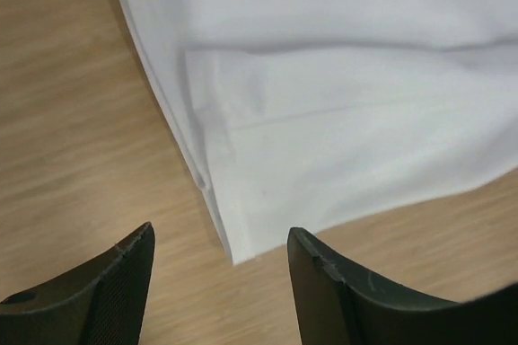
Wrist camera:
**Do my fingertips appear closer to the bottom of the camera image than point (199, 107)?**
yes

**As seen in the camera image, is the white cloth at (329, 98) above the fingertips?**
yes

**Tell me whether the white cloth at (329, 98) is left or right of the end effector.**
right

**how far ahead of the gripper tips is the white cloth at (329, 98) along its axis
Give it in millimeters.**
110 millimeters

